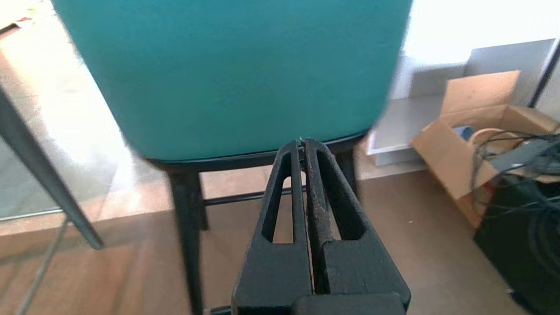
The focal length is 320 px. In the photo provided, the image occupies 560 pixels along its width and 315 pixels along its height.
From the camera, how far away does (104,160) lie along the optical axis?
132.4cm

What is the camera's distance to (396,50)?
0.346 meters

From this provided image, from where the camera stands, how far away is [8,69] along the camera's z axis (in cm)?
231.3

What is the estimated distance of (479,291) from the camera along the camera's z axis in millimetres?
798

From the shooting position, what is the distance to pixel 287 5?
27.3 cm

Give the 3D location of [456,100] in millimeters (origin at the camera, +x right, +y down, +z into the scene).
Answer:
(570, -185, 1019)

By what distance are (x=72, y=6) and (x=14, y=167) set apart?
143.2cm

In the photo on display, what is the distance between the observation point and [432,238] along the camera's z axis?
0.927m

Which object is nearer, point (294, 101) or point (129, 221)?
point (294, 101)

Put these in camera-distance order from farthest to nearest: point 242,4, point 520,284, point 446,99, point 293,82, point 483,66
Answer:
point 483,66 → point 446,99 → point 520,284 → point 293,82 → point 242,4

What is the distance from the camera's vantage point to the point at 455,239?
0.921 metres

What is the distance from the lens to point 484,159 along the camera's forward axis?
0.849 m

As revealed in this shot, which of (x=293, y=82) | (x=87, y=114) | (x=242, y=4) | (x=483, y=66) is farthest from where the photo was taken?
(x=87, y=114)

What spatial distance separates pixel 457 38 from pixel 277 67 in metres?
0.870

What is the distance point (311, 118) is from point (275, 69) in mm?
83

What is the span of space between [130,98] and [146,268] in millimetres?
724

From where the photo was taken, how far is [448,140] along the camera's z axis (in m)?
0.966

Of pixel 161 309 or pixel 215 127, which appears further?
pixel 161 309

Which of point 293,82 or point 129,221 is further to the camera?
point 129,221

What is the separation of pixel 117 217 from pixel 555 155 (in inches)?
49.20

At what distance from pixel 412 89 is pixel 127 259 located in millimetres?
1269

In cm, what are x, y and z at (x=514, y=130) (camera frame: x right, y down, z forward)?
(77.2, -8.9, 103.5)

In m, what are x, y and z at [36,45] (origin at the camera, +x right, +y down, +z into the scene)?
(-2.166, -0.997, 2.760)
